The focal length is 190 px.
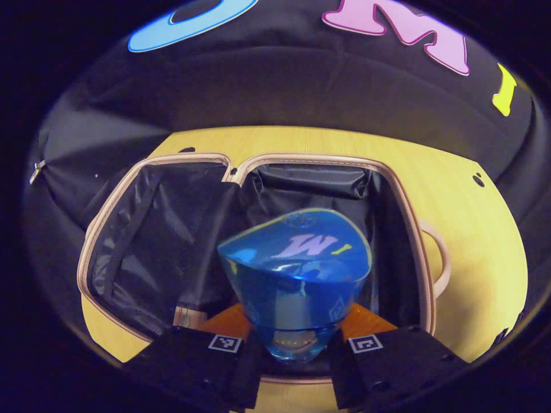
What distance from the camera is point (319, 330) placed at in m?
0.07

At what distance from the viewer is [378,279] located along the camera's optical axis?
7.48 inches

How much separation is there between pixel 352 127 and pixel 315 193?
0.26 m

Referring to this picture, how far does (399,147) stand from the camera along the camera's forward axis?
0.38 meters

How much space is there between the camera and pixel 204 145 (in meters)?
0.39

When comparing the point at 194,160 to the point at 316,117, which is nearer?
the point at 194,160

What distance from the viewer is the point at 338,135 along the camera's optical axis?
1.291 feet

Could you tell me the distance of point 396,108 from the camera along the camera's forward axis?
285 millimetres

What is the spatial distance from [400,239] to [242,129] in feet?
1.38

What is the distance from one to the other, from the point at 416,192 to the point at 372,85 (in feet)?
0.89

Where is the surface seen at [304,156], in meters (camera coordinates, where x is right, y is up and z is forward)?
(0.038, 0.076, 0.236)

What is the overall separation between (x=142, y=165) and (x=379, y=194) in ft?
1.31

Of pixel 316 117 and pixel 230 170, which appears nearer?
pixel 230 170

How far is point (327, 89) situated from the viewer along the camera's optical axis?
0.918ft

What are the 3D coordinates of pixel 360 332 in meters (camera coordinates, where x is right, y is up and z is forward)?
(0.042, -0.075, 0.066)

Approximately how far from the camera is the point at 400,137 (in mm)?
379

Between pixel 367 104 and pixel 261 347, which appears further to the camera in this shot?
pixel 367 104
